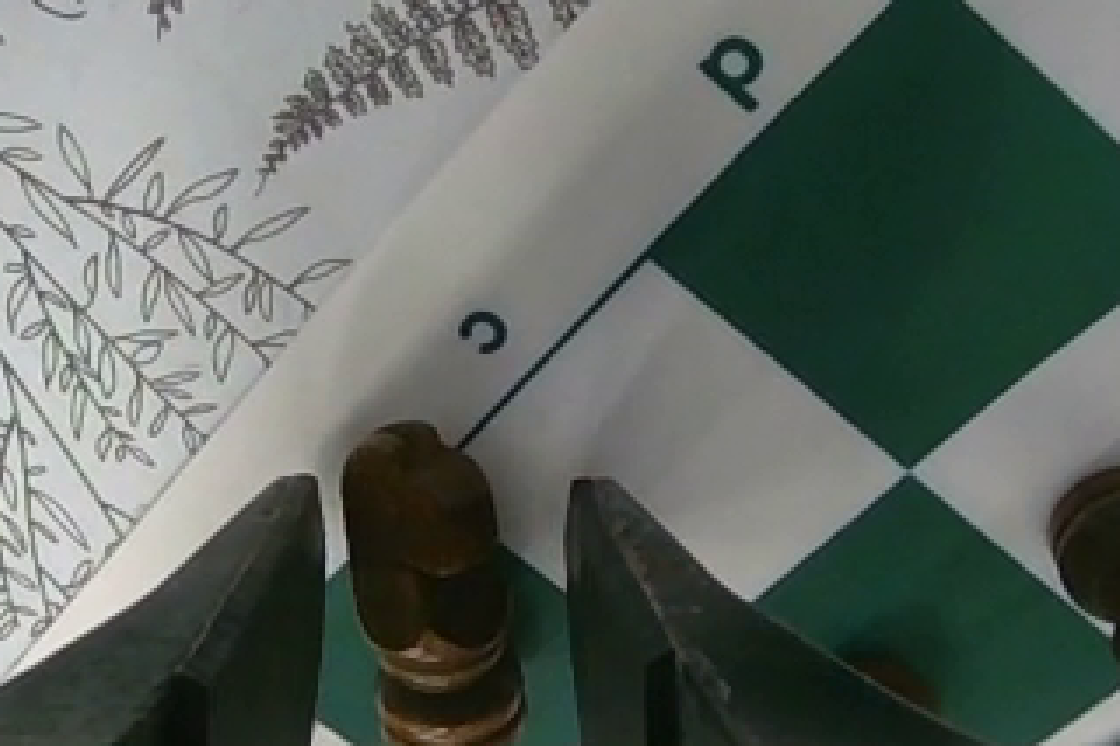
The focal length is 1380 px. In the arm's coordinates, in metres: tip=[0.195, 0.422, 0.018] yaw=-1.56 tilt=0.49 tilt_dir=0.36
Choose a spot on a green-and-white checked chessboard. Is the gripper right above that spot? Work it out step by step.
Green-and-white checked chessboard: at (1104, 208)
Where the gripper would land: (435, 515)
Offset right in the picture ≈ 0.063 m
Offset up in the picture ≈ 0.037 m
Picture right, in the arm's axes = (cos(yaw), sin(yaw)) = (cos(-1.56), sin(-1.56)) = (0.011, -1.000)
Picture up, in the arm's axes = (-sin(yaw), cos(yaw)) = (1.000, 0.011)
Move = offset right * picture right + offset up * picture up = 0.063 * (0.011, -1.000) + 0.037 * (1.000, 0.011) = (0.038, -0.063) m
Target = tip + move = (0.195, 0.422) + (0.038, -0.063) = (0.233, 0.359) m
Distance to move = sqrt(0.038^2 + (-0.063)^2) = 0.074 m
Lined up (within 0.02 m)? 0.074 >= 0.02, so no
